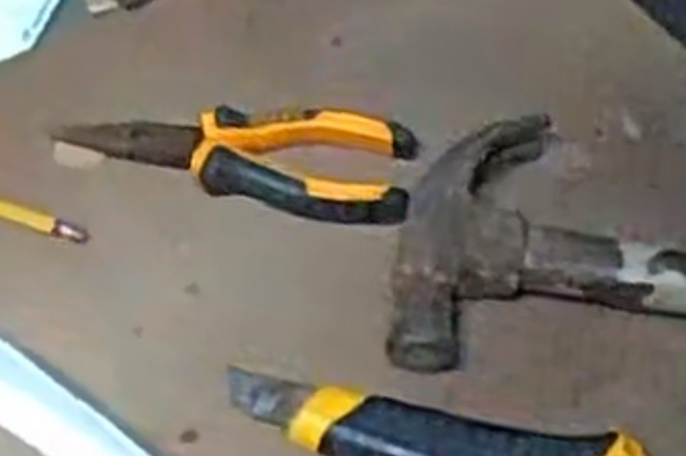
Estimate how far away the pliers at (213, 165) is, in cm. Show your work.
Edges: (54, 132), (408, 193)
True size across the view ≈ 16.2 cm
Size in pixels = √((408 - 54)² + (193 - 132)²) = 359 px
Focal length ≈ 1410 px
Distance = focal length × true size / size in pixels = 1410 × 16.2 / 359 = 63.6 cm
